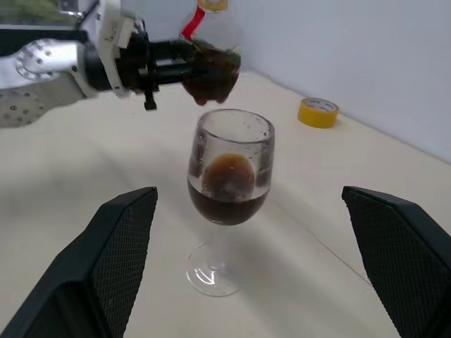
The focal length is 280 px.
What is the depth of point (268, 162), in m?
0.22
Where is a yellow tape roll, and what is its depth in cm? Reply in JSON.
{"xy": [317, 113], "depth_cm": 59.2}
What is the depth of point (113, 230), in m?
0.07
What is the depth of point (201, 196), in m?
0.22
